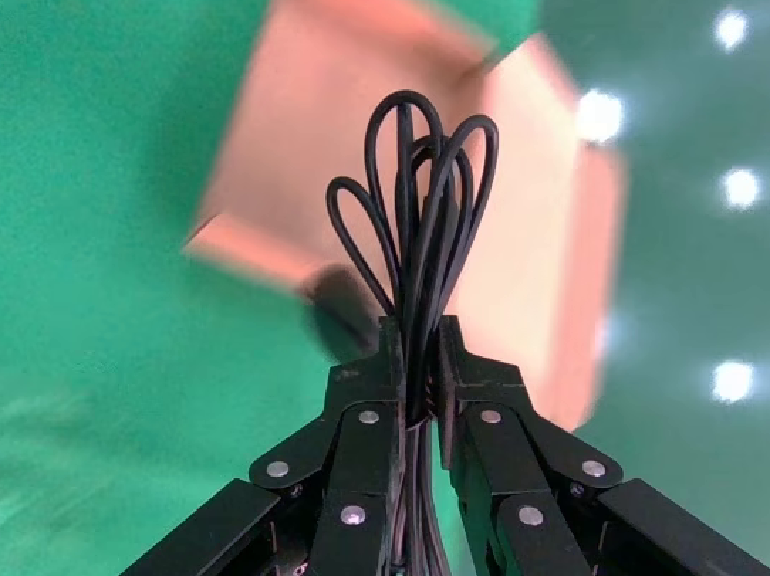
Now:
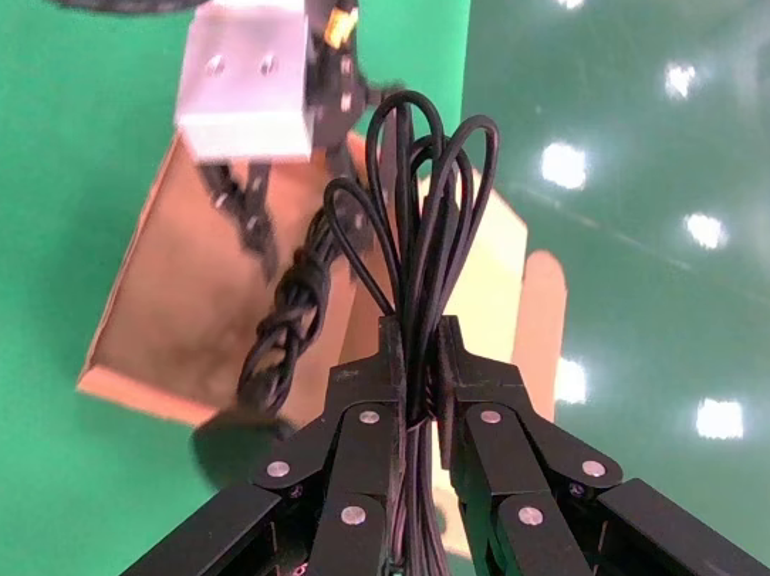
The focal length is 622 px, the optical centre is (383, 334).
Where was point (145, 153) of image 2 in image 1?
[246, 22]
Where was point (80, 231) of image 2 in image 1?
[186, 91]
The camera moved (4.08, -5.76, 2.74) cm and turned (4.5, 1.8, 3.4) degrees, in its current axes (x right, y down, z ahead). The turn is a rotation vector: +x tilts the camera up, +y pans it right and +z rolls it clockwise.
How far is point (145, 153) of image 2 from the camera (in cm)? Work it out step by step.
Match in image 1: (246, 22)
Lens distortion: small
Without the rotation = (246, 22) rotated by (-4.5, -1.8, -3.4) degrees = (214, 88)
Parallax in x = 214 - 145 = 69 px
Pixels from centre = 214 - 383 = -169 px
Depth = (focal length * move right - pixels from centre * move ahead) / parallax = (622 * 4.08 - (-169) * 2.74) / 69 = (2537.76 - (-463.06)) / 69 = 3000.82 / 69 = 43.5 cm
